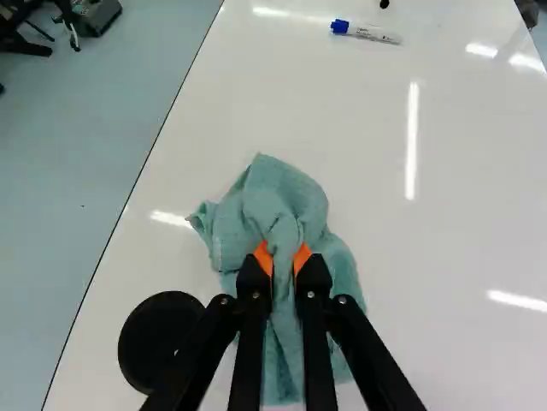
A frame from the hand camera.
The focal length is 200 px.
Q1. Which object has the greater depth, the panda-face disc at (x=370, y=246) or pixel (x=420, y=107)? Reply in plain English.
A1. I can't tell, because I don't see any panda-face disc.

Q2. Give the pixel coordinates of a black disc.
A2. (x=157, y=342)

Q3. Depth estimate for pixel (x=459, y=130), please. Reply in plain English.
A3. The distance between the lens and pixel (x=459, y=130) is 283 millimetres.

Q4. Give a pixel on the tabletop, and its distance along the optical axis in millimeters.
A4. (x=444, y=258), 224 millimetres

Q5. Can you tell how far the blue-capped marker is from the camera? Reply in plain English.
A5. The distance between the lens and the blue-capped marker is 340 millimetres.

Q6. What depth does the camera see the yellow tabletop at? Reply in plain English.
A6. I don't see a yellow tabletop.

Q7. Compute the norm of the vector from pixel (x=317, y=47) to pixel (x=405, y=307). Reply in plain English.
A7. The distance separating pixel (x=317, y=47) and pixel (x=405, y=307) is roughly 400 millimetres.

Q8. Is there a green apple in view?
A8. Nope

